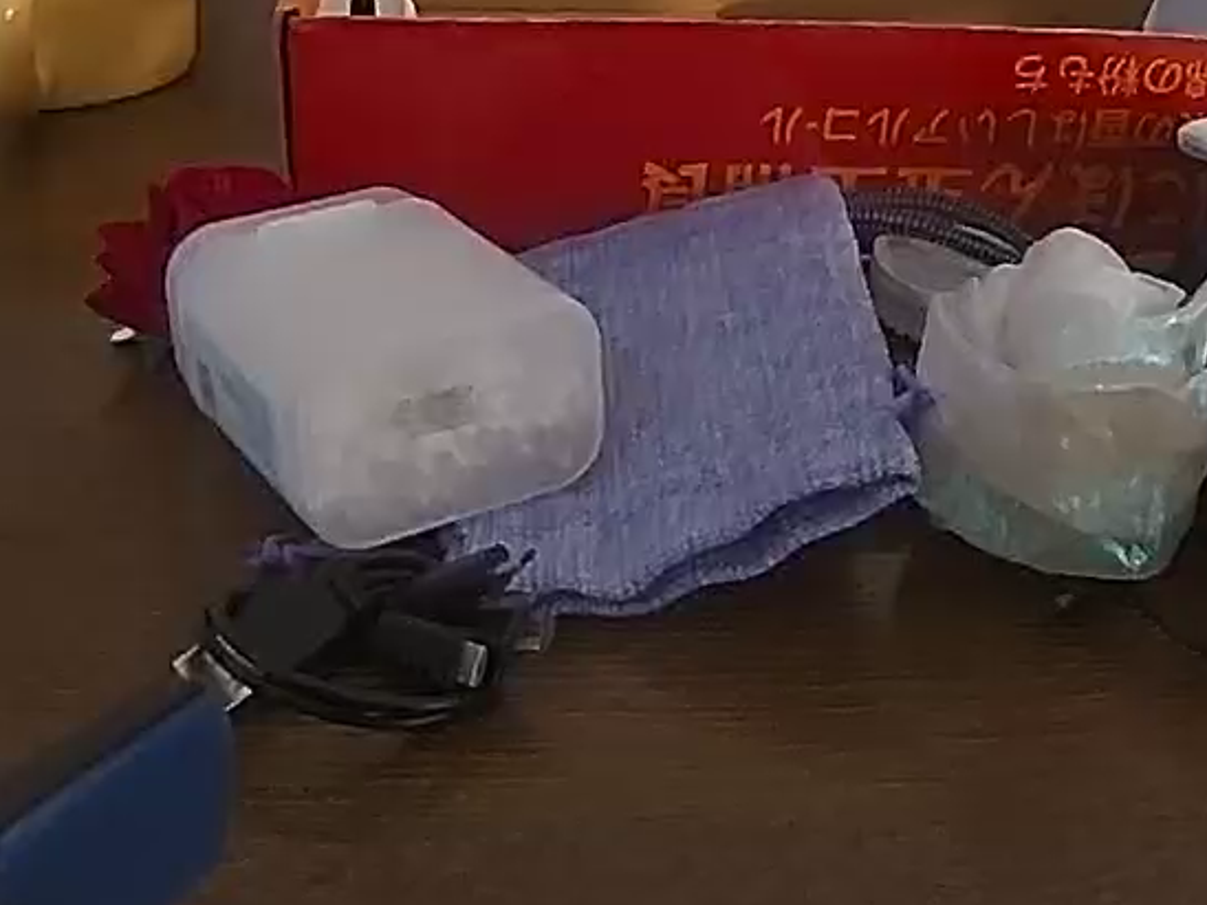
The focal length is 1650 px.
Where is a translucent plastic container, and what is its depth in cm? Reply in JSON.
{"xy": [408, 384], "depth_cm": 29.8}
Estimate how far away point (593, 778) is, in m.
0.261
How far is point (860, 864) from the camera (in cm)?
24.8
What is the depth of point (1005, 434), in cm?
28.9
